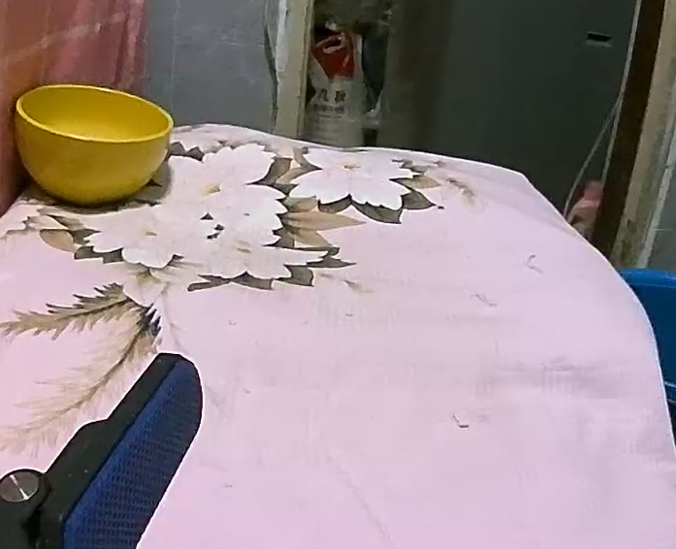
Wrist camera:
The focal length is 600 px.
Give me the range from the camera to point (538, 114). About 52.8 inches.
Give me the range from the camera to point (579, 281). About 15.1 inches.
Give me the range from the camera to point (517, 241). About 16.9 inches.
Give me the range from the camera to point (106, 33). About 22.7 inches.
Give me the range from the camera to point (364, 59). About 72.5 inches.
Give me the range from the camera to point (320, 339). About 12.6 inches.
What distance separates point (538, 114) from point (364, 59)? About 28.2 inches.
